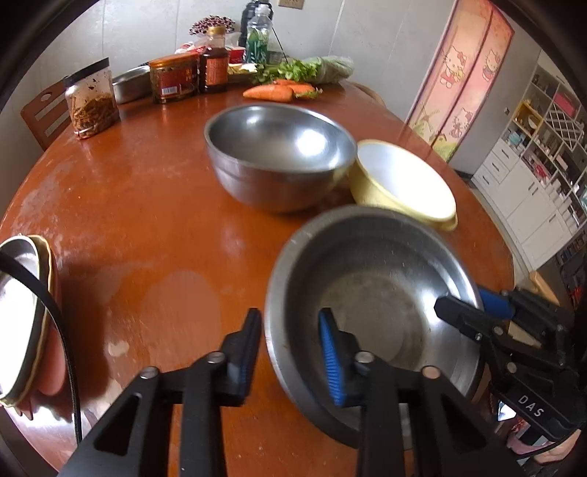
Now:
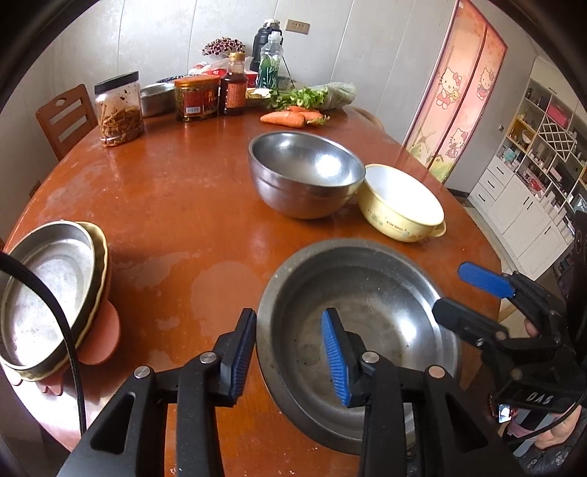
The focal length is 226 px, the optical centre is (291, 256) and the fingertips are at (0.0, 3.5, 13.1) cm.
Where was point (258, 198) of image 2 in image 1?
[223, 190]
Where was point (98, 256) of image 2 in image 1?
[43, 275]
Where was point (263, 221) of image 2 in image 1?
[230, 217]
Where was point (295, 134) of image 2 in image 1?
[270, 107]
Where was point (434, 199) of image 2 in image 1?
[442, 183]
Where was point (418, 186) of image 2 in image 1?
[423, 166]
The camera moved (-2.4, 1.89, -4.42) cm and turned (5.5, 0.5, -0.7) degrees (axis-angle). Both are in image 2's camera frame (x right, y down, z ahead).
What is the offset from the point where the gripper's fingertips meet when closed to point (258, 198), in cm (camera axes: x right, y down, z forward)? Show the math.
Same point in image 1: (223, 190)
Lens distortion: too large to triangulate
Estimated depth ≈ 24.5 cm
Right of the camera ≈ -3.7 cm
Down from the camera ≈ -6.5 cm
From the fingertips = (right, down, depth) - fingertips = (-3.7, -6.5, 24.5) - (0.0, 3.5, 13.1) = (-3.7, -10.0, 11.4) cm
If I closed now, would that point be between the fingertips? no
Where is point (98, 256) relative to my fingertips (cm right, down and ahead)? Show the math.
Same point in image 1: (43, 275)
Lens distortion: too large to triangulate
Estimated depth ≈ 11.9 cm
Right of the camera ≈ -13.9 cm
Down from the camera ≈ 0.0 cm
From the fingertips = (right, down, depth) - fingertips = (-13.9, 0.0, 11.9) - (0.0, 3.5, 13.1) = (-13.9, -3.5, -1.2) cm
If I closed now, would that point be between the fingertips? no
